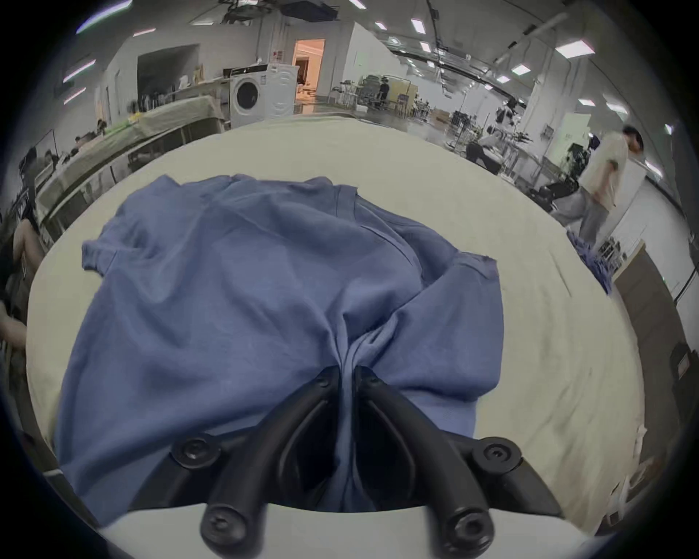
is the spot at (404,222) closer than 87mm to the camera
No.
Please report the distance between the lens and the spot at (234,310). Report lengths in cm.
Somewhere near 11.3cm.
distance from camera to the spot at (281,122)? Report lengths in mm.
Estimated at 487mm.
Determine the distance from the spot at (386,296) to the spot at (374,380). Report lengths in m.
Best guess: 0.054m.
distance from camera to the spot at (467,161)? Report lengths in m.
It's 0.619m away.
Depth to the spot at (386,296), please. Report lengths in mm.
125mm or so.
